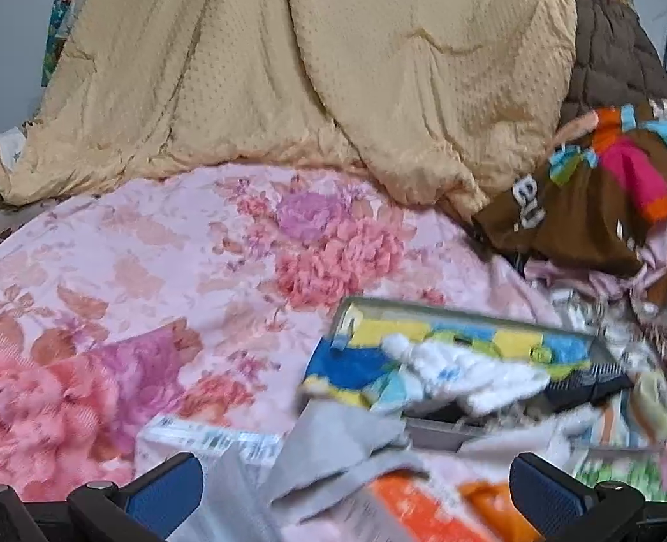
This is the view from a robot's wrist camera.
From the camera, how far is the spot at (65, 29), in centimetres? Somewhere near 98.0 cm.
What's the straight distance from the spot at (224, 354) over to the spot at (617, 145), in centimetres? My estimate is 71.2 cm.
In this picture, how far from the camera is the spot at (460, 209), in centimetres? Estimated at 85.2 cm.
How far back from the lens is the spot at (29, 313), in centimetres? Its depth is about 32.2 cm.
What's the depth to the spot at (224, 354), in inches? The depth is 18.3 in.
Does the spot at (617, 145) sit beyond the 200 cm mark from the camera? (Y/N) N
